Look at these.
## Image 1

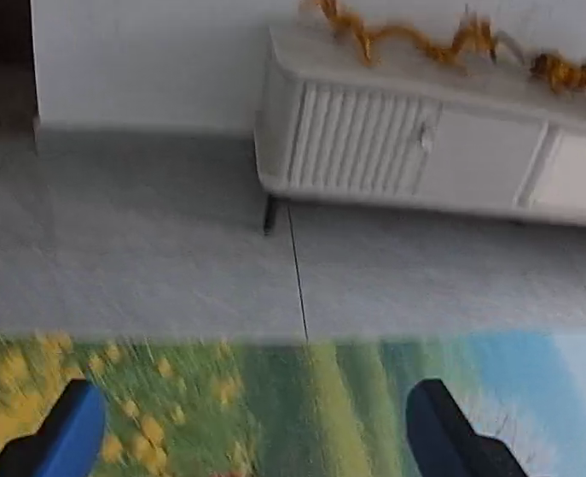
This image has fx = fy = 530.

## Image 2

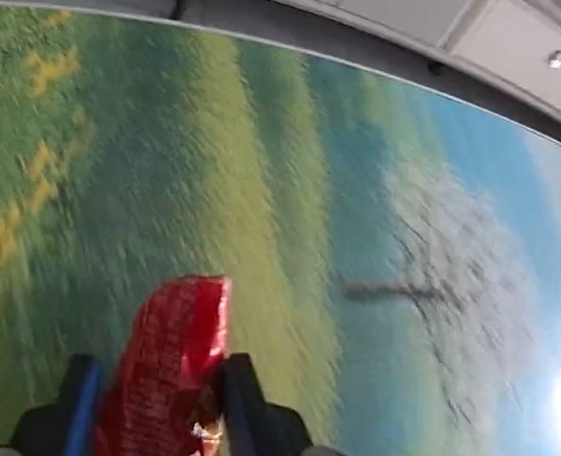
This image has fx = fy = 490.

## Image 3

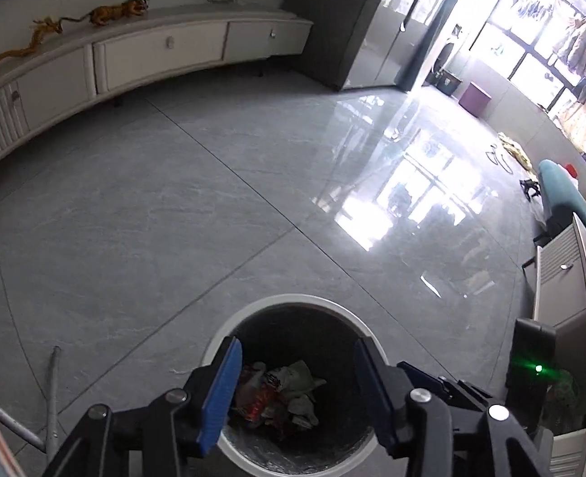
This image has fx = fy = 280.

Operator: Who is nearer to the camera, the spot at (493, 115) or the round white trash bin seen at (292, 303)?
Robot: The round white trash bin seen at (292, 303)
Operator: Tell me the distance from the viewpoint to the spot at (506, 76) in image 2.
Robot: 114.9 centimeters
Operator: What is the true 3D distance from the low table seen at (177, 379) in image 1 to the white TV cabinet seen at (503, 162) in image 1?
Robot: 101.1 centimeters
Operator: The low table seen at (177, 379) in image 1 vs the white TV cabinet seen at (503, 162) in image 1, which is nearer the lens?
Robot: The low table
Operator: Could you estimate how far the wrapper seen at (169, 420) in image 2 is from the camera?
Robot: 10.4 centimeters
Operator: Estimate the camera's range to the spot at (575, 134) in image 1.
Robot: 110.3 centimeters
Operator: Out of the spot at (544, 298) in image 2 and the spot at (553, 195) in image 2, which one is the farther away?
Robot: The spot at (553, 195) in image 2
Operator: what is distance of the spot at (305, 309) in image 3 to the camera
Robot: 36.9 centimeters
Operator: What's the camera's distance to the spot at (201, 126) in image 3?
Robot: 96.9 centimeters
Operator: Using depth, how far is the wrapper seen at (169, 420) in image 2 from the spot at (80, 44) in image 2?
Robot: 15.4 centimeters
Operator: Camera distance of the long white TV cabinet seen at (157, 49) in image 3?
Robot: 82.1 centimeters
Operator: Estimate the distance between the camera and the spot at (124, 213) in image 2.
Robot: 15.0 centimeters
